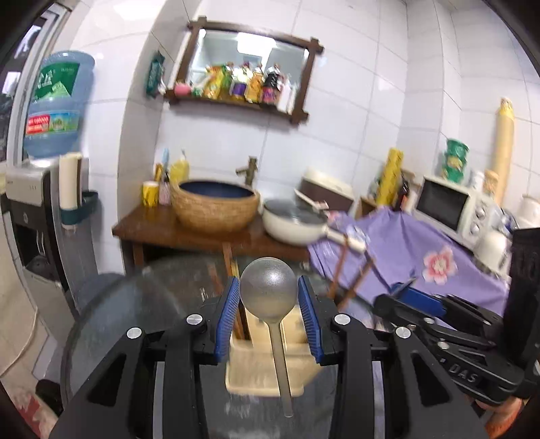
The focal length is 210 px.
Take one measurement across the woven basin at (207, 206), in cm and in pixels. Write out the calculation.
Physical span ≈ 34.0 cm
Edges: (172, 205), (257, 208)
Span in the image = √((257 − 172)² + (208 − 205)²) = 85 px
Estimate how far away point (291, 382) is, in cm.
25.2
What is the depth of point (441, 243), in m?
0.661
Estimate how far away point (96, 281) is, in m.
0.649
